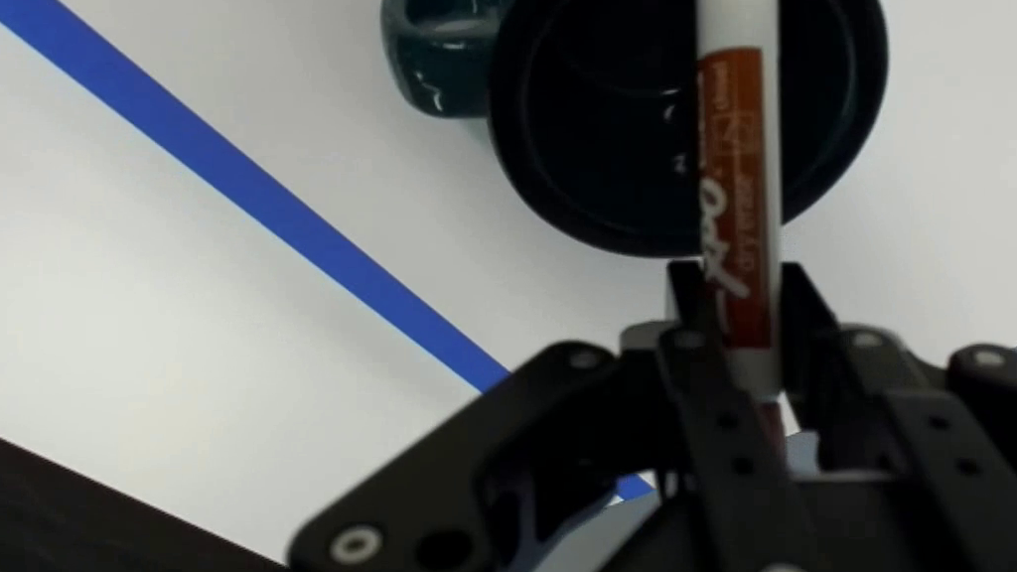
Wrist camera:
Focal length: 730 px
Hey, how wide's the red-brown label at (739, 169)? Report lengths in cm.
That'd be about 1.4cm.
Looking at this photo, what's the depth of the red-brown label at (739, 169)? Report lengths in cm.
I'd say 15.1cm.
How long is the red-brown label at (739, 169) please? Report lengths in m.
I make the red-brown label at (739, 169) about 0.062m.
